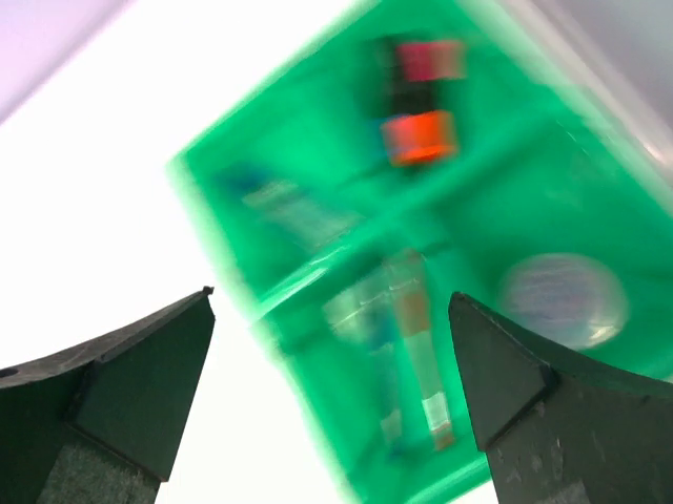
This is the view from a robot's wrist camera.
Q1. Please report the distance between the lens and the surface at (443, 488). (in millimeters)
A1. 267 millimeters

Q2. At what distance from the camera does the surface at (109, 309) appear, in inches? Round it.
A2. 17 inches

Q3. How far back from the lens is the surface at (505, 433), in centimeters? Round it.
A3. 10 centimeters

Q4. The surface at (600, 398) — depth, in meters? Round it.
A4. 0.06 meters

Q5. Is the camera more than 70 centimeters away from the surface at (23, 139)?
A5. no

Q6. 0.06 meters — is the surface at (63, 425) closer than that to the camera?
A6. no

